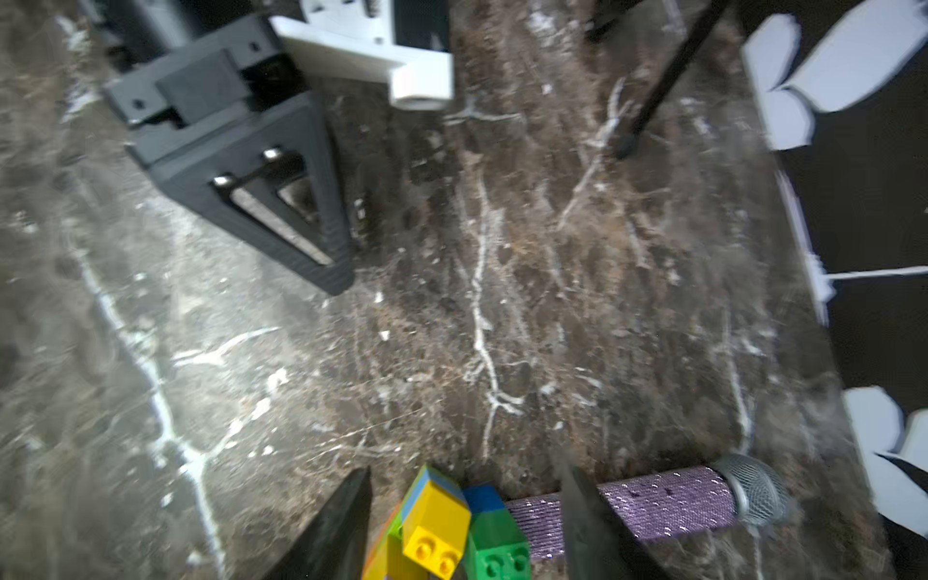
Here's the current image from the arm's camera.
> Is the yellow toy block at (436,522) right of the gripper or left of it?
left
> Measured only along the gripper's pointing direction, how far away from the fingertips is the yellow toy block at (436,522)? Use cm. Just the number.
5.6
